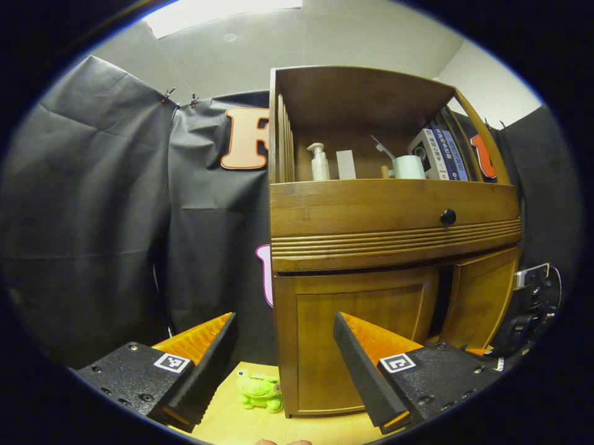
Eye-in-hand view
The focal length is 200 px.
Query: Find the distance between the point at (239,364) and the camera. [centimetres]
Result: 57.2 centimetres
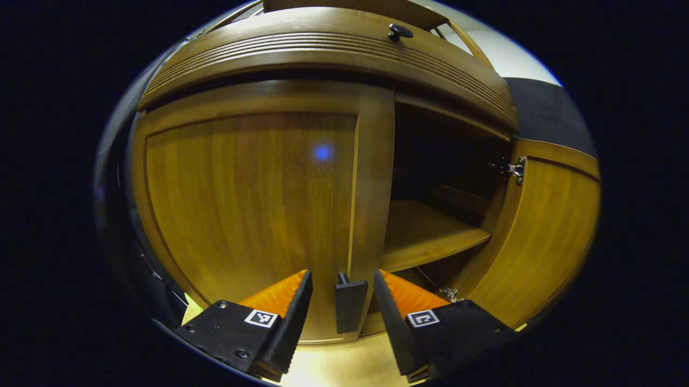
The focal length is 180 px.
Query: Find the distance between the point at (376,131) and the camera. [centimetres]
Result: 12.7 centimetres
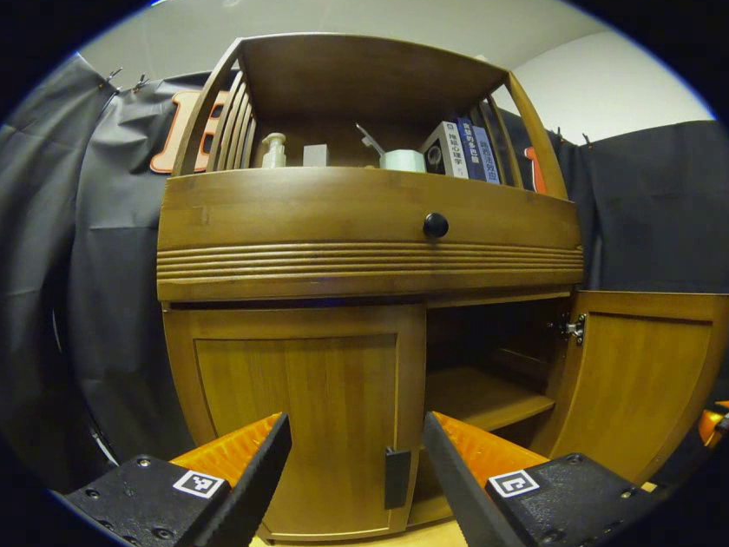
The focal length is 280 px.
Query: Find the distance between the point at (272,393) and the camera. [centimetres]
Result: 24.4 centimetres
